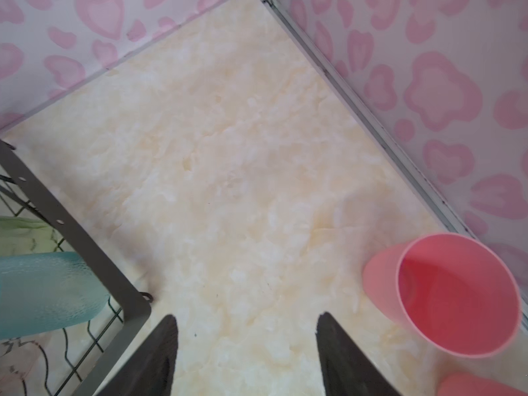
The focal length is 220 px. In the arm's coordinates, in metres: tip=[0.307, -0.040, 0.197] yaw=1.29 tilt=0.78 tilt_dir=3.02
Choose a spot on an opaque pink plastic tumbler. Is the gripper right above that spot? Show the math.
Opaque pink plastic tumbler: pixel (445, 296)
Where the gripper would land: (268, 294)
Offset right in the image ~ 0.170 m
Offset up in the image ~ 0.002 m
Image right, in the arm's axes = (cos(yaw), sin(yaw)) = (cos(1.29), sin(1.29)) = (0.277, 0.961)
Image up, in the arm's axes = (-sin(yaw), cos(yaw)) = (-0.961, 0.277)
Move = offset right * image right + offset up * image up = 0.170 * (0.277, 0.961) + 0.002 * (-0.961, 0.277) = (0.045, 0.164) m
Goal = tip + move = (0.307, -0.040) + (0.045, 0.164) = (0.352, 0.124) m
Distance to move = sqrt(0.045**2 + 0.164**2) = 0.170 m
Lined up (within 0.02 m)? 0.170 >= 0.02, so no
